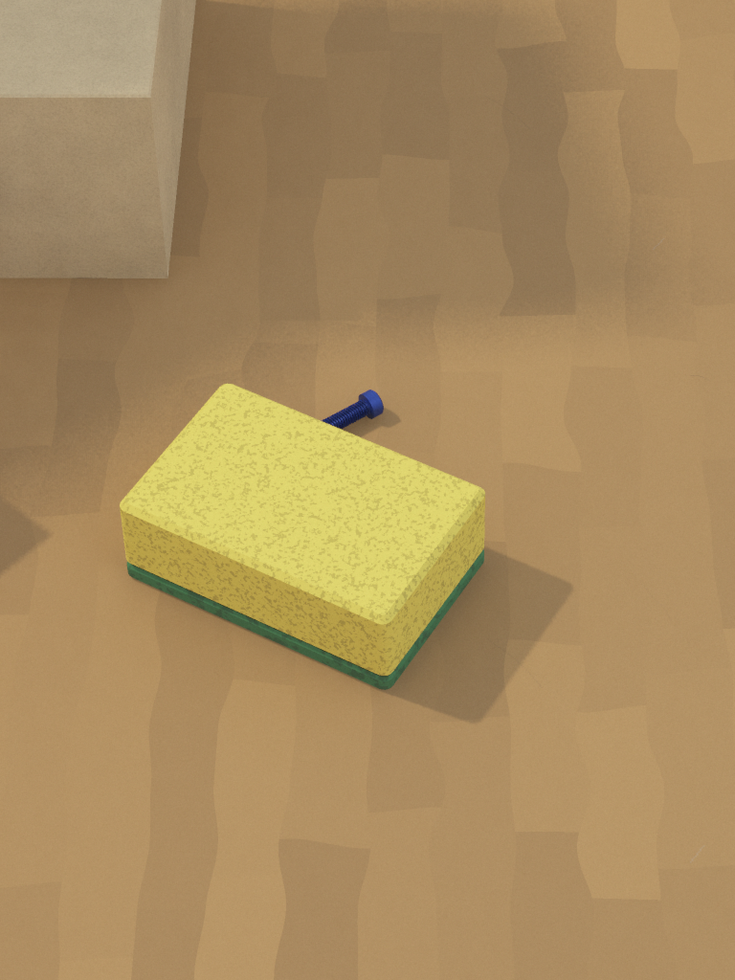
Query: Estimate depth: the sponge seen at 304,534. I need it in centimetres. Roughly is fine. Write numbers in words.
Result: ninety centimetres
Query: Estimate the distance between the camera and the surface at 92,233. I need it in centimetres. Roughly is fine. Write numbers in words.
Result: one hundred two centimetres
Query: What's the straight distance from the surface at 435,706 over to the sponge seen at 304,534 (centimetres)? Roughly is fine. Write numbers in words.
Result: seven centimetres
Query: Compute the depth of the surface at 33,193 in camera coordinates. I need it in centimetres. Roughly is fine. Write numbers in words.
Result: one hundred centimetres
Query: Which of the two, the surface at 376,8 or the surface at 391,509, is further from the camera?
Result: the surface at 376,8
